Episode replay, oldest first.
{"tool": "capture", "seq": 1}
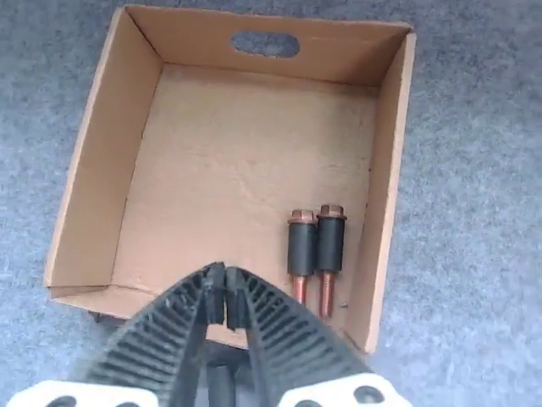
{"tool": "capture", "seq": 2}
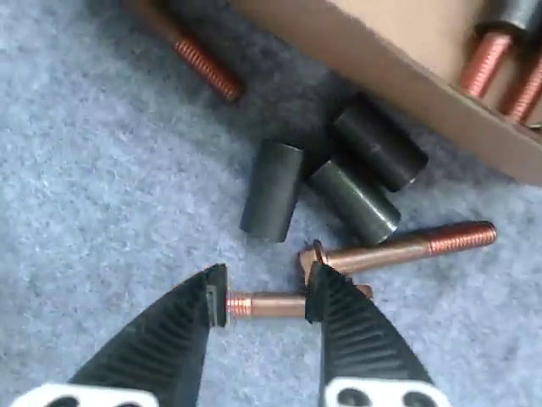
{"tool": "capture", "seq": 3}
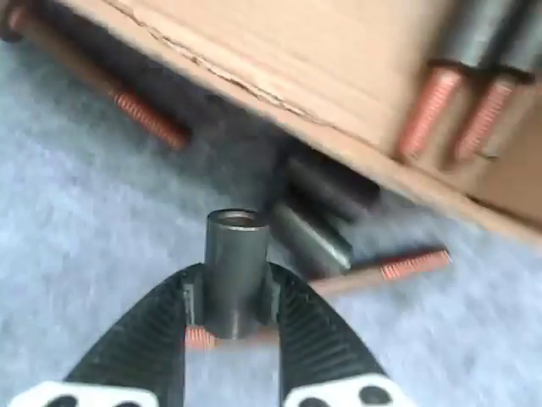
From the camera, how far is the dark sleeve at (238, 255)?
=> about 4.2 in
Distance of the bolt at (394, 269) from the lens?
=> about 5.8 in
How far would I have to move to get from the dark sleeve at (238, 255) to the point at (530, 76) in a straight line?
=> about 4.0 in
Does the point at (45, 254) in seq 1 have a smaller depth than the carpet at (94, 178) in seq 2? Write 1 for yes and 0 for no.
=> 0
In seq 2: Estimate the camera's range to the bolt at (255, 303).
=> about 5.7 in
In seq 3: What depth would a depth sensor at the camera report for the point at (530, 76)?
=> about 4.6 in
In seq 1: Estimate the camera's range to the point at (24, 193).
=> about 12.4 in
